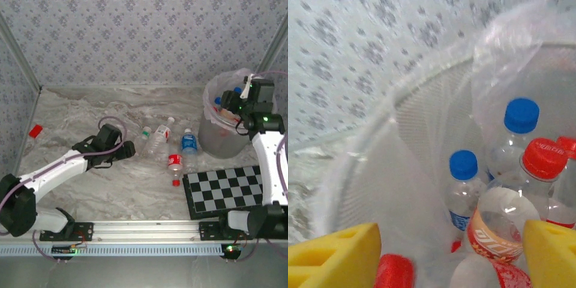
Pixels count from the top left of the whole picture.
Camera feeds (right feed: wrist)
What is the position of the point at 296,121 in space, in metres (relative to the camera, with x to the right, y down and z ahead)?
(-0.336, -0.055, 0.607)

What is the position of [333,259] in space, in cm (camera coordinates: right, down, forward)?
(-2.7, 3.2, 6.6)

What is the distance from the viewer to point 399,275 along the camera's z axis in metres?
0.15

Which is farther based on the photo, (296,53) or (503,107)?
(296,53)

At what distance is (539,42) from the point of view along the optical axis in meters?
0.17

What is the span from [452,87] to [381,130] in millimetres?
78

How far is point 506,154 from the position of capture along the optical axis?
10.07 inches

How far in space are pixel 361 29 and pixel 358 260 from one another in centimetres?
44.0

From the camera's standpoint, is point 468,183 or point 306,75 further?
point 306,75

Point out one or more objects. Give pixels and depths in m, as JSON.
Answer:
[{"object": "bin", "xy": [424, 114], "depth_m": 0.220}]

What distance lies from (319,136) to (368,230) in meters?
0.63

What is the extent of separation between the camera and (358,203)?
0.587 ft

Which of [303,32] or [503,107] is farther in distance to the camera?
[303,32]

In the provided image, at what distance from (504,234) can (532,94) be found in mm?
132

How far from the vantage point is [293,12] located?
39.9 cm

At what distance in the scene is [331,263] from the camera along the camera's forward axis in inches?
2.52

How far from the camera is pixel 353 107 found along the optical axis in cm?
58.5

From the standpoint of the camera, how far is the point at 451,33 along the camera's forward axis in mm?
445
